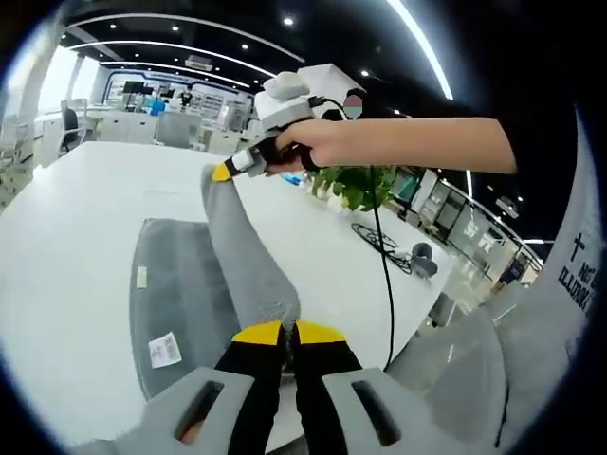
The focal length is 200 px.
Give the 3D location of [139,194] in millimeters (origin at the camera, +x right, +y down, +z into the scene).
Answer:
(-392, -91, 385)

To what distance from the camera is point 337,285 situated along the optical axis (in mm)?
411

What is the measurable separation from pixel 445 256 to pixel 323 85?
129.29 inches

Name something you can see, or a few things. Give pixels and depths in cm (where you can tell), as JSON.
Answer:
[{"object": "grey towel", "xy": [180, 284], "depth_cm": 24.9}, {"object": "black cable", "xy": [389, 243]}, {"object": "green plant", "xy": [356, 185], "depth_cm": 77.3}, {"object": "white table", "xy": [66, 209]}]

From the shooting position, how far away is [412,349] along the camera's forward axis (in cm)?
29.6

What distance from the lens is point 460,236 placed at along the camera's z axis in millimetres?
4414

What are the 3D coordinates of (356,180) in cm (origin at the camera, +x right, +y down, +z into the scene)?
(24.0, -20.5, 77.0)

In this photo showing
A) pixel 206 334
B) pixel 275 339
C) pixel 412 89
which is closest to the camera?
pixel 275 339

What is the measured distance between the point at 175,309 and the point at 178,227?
0.645 feet

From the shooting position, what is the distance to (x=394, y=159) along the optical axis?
18.2 cm

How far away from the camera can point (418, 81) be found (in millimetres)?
2161

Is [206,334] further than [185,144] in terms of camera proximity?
No

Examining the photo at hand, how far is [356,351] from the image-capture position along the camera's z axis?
0.268m

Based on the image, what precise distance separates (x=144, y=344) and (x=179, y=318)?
0.063 meters

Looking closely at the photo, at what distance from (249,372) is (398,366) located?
0.325m

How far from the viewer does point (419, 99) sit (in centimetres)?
265.6

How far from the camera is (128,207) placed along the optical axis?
0.328 metres

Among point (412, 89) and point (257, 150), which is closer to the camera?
point (257, 150)
